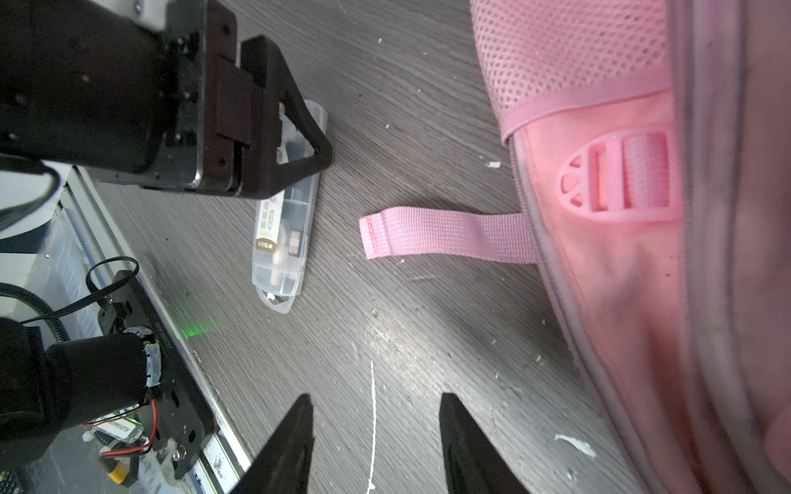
[request] Aligning with the woven strap. Lateral correction? Vertical correction? Report lengths in centimetres. Roughly is fine. Tell me briefly.
[reply] 4 cm right and 2 cm up, roughly.
[request] How far must I push the gripper forward so the fingertips line up with the woven strap? Report lengths in centimetres. Roughly is fine. Tell me briefly.
[reply] 8 cm more.
